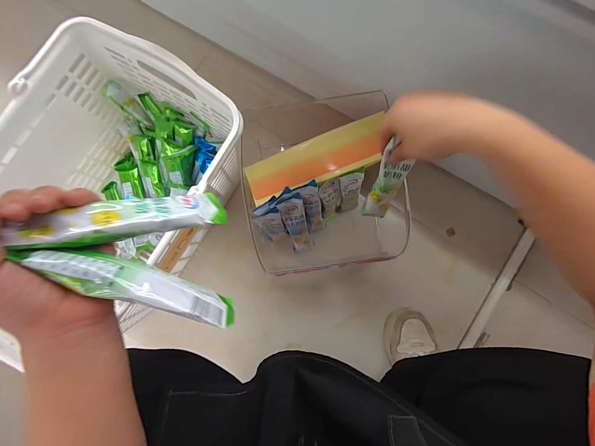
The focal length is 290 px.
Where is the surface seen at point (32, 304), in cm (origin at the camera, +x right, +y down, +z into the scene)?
(-16.3, 5.0, 17.6)

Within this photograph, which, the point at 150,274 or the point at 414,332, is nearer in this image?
the point at 150,274

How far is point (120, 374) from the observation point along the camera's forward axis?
22.0 centimetres

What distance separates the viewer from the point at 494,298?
22.41 inches

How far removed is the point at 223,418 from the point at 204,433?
0.072 ft

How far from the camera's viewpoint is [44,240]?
0.18 m

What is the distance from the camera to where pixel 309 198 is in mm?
484

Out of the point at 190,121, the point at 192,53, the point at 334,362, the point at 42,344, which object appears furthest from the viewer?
the point at 192,53

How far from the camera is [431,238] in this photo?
59.9 cm

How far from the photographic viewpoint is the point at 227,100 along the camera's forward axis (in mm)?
388

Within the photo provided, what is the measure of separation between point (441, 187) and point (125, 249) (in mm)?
655

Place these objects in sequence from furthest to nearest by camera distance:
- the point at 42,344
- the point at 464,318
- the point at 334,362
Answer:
1. the point at 464,318
2. the point at 334,362
3. the point at 42,344

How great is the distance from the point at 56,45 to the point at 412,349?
2.416 feet

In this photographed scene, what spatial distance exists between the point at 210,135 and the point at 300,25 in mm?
242

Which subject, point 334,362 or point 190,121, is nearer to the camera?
point 334,362

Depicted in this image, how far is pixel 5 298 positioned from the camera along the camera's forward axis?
16.9 cm

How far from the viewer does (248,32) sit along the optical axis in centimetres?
54.8

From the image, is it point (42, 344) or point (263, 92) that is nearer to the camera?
point (42, 344)

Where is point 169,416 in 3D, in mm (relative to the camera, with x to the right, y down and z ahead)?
(-118, 179, 267)

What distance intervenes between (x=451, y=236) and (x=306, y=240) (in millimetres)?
306

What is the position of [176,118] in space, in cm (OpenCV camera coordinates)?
(-21.1, -18.3, 50.0)

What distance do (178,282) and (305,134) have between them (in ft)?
1.61

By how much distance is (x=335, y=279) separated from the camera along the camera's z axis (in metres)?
0.60
